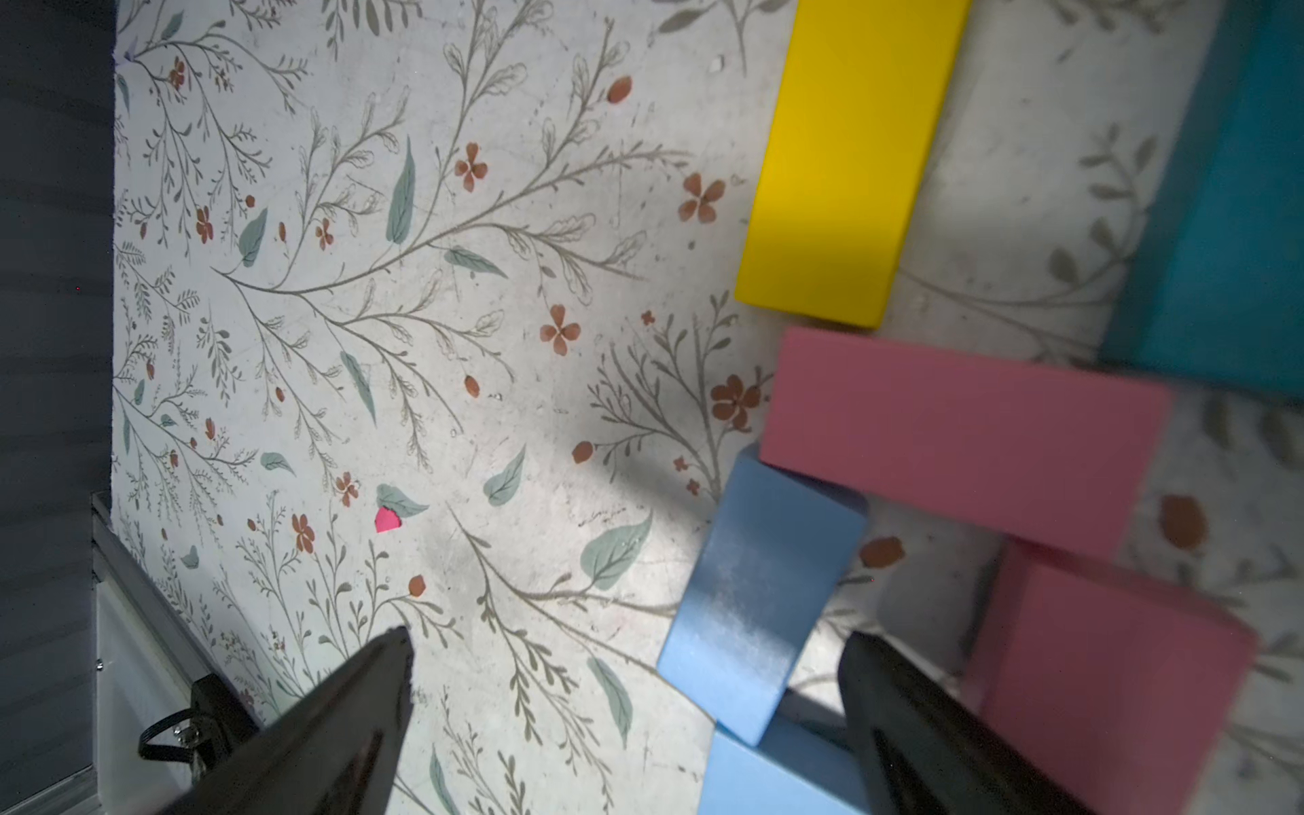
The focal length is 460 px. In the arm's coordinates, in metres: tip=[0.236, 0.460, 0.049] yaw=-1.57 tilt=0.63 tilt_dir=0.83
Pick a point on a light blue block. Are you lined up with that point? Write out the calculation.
Light blue block: pixel (762, 600)
Where the gripper would land if it went straight down: (678, 610)
Error right in the image ≈ 0.020 m
Error up in the image ≈ 0.007 m
Image right, in the arm's axes = (cos(yaw), sin(yaw)) = (cos(-1.57), sin(-1.57)) = (0.001, -1.000)
Image up, in the arm's axes = (-sin(yaw), cos(yaw)) = (1.000, 0.001)
Move = error right · image right + error up · image up = 0.020 · (0.001, -1.000) + 0.007 · (1.000, 0.001) = (0.007, -0.020) m
Goal = tip + move = (0.236, 0.460) + (0.007, -0.020) = (0.243, 0.440) m
Length of the move = √(0.007² + (-0.020)²) = 0.021 m
Lined up (within 0.02 m)? 0.021 ≥ 0.02, so no
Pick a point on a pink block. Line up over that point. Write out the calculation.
Pink block: pixel (961, 429)
Where the gripper would land if it went straight down: (678, 610)
Error right in the image ≈ 0.056 m
Error up in the image ≈ 0.046 m
Image right, in the arm's axes = (cos(yaw), sin(yaw)) = (cos(-1.57), sin(-1.57)) = (0.001, -1.000)
Image up, in the arm's axes = (-sin(yaw), cos(yaw)) = (1.000, 0.001)
Move = error right · image right + error up · image up = 0.056 · (0.001, -1.000) + 0.046 · (1.000, 0.001) = (0.046, -0.056) m
Goal = tip + move = (0.236, 0.460) + (0.046, -0.056) = (0.282, 0.404) m
Length of the move = √(0.046² + (-0.056)²) = 0.072 m
Already lined up (within 0.02 m)? 0.072 ≥ 0.02, so no
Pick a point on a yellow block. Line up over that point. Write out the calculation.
Yellow block: pixel (846, 162)
Where the gripper would land if it went straight down: (678, 610)
Error right in the image ≈ 0.036 m
Error up in the image ≈ 0.094 m
Image right, in the arm's axes = (cos(yaw), sin(yaw)) = (cos(-1.57), sin(-1.57)) = (0.001, -1.000)
Image up, in the arm's axes = (-sin(yaw), cos(yaw)) = (1.000, 0.001)
Move = error right · image right + error up · image up = 0.036 · (0.001, -1.000) + 0.094 · (1.000, 0.001) = (0.094, -0.036) m
Goal = tip + move = (0.236, 0.460) + (0.094, -0.036) = (0.330, 0.424) m
Length of the move = √(0.094² + (-0.036)²) = 0.101 m
Already lined up (within 0.02 m)? 0.101 ≥ 0.02, so no
